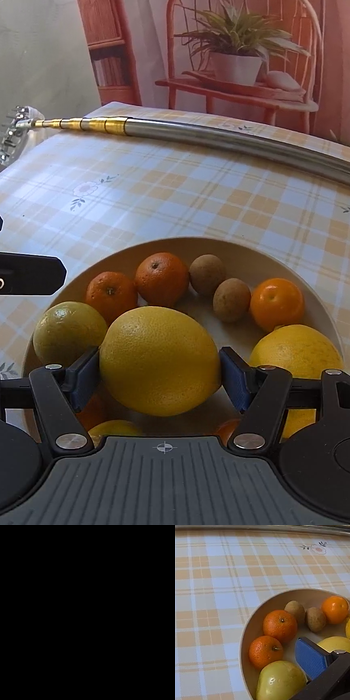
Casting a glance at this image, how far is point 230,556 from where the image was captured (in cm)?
33.8

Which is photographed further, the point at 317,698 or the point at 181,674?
the point at 181,674

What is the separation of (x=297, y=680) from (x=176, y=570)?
8.72 inches

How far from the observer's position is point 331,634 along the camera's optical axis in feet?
0.89

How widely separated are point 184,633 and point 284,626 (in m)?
0.11

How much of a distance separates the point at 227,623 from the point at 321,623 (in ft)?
0.36

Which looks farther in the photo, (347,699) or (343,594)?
(343,594)

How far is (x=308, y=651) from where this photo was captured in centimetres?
12.7

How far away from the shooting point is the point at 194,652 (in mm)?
226

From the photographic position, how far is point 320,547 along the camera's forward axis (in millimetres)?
418

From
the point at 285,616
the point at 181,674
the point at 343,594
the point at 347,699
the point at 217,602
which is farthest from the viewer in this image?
the point at 343,594

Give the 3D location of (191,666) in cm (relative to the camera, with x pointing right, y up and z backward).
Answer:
(-6.9, -5.6, -21.5)

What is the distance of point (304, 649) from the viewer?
13.3cm

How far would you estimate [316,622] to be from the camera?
25.8 cm

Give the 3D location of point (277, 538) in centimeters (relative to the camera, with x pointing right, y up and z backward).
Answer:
(3.1, 13.6, -40.4)

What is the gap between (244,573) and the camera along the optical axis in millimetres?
320

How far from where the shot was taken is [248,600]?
0.29 meters

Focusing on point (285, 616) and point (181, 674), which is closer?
point (181, 674)

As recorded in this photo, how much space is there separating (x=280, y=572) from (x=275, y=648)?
6.32 inches

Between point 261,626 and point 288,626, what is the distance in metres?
0.03

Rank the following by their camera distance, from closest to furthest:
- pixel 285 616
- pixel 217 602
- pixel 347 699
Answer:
pixel 347 699 < pixel 285 616 < pixel 217 602

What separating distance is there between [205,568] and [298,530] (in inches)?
8.39

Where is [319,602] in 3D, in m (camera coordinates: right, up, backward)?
(0.074, 0.011, -0.288)
